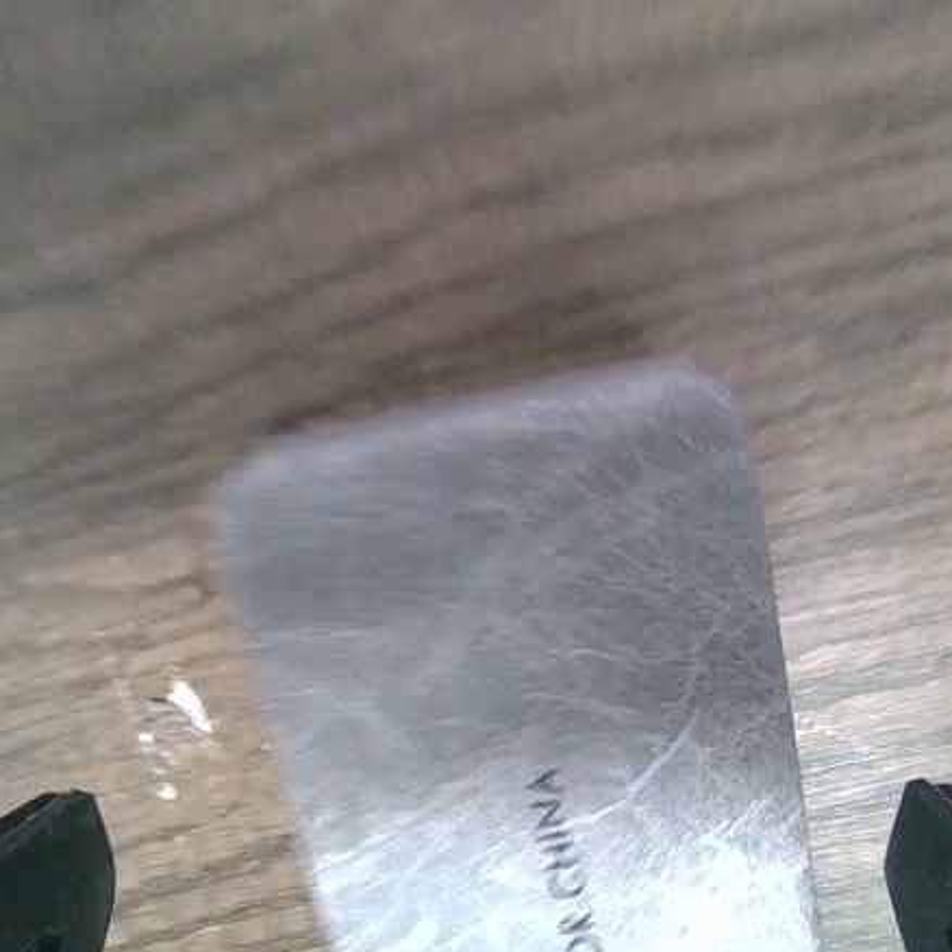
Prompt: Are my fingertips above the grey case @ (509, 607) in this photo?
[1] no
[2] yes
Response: [1] no

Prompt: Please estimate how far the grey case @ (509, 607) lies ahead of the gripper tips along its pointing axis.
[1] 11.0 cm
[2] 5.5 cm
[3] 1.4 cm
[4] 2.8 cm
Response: [3] 1.4 cm

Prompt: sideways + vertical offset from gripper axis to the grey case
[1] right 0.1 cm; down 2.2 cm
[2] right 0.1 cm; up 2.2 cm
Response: [2] right 0.1 cm; up 2.2 cm

